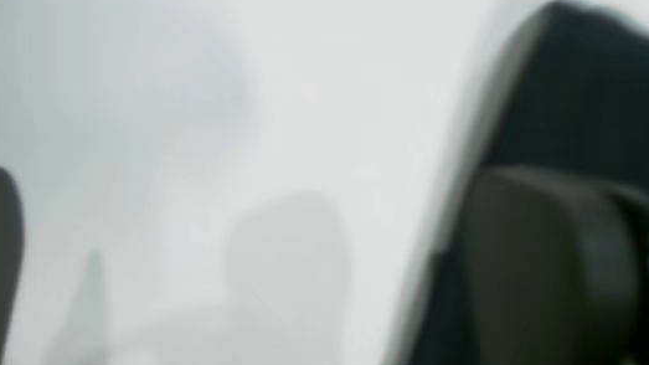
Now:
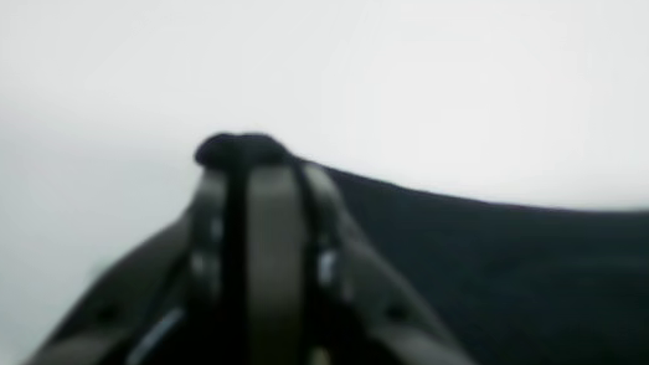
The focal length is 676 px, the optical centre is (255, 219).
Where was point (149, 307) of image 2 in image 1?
on the gripper
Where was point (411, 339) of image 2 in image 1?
on the gripper
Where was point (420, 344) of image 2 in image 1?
on the gripper
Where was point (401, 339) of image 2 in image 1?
on the gripper
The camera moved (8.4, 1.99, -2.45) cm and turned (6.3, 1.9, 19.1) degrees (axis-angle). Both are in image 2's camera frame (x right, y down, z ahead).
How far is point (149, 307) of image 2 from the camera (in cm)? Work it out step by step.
Same point in image 1: it moves with the camera, so can't triangulate
Estimated depth ≈ 8.8 cm
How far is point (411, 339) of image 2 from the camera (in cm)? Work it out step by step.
Same point in image 1: it moves with the camera, so can't triangulate
Estimated depth ≈ 8.2 cm
